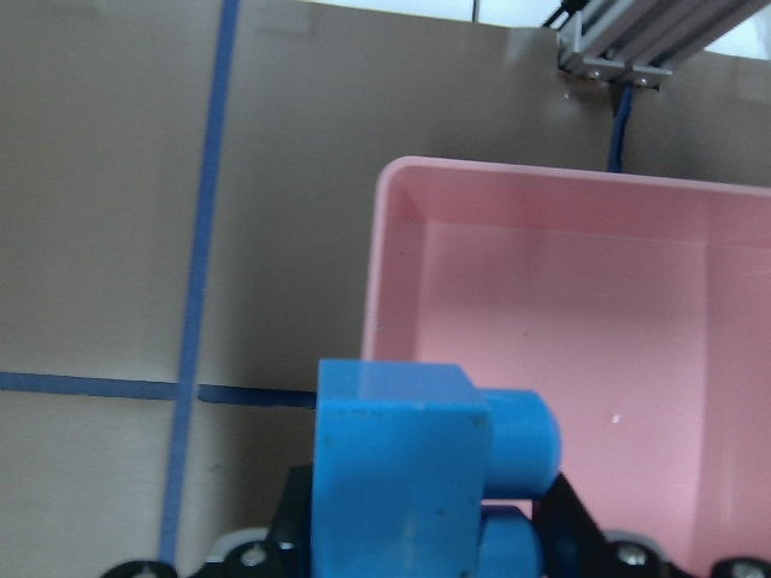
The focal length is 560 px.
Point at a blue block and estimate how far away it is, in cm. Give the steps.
Location: (402, 428)
Edge pixels: (315, 468), (483, 475)
Size in pixels = √((483 − 315)² + (475 − 468)²) = 168 px
Real size ≈ 3.4 cm
Depth = focal length × real size / size in pixels = 560 × 3.4 / 168 = 11.3 cm
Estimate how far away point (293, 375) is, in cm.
32.9
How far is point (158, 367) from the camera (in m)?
0.322
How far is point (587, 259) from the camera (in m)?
0.345
